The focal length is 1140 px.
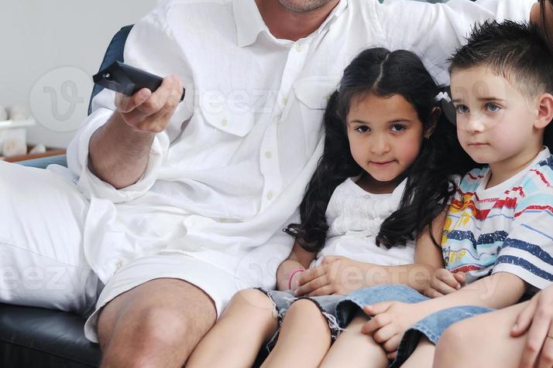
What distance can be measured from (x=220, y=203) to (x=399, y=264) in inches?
12.4

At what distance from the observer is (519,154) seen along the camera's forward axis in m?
1.66

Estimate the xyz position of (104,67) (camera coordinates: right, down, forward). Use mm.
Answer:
(-267, -181, 1767)

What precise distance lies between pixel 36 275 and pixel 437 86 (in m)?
0.69

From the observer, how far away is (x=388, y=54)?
1.78m

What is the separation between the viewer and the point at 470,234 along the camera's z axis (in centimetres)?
166

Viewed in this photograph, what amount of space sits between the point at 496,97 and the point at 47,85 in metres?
2.22

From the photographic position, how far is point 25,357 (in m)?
1.63

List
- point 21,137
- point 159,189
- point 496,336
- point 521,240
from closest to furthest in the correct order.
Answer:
point 496,336
point 521,240
point 159,189
point 21,137

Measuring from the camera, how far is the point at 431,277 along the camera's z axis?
166 centimetres

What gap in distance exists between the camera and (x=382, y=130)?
1733 millimetres

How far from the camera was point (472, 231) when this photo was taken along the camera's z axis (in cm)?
166

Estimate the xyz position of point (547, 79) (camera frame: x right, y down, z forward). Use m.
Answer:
(0.40, -0.15, 1.64)

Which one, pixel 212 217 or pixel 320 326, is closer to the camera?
pixel 320 326

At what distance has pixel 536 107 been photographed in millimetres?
1629

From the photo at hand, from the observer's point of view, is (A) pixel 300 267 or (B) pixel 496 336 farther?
(A) pixel 300 267

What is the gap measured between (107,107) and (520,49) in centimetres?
67

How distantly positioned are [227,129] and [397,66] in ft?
0.98

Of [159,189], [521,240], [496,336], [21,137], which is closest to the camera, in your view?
[496,336]

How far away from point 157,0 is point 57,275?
1.69 meters

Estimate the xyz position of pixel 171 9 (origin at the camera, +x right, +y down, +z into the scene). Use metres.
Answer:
(-0.18, -0.29, 1.89)

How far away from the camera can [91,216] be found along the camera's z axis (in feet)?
5.80
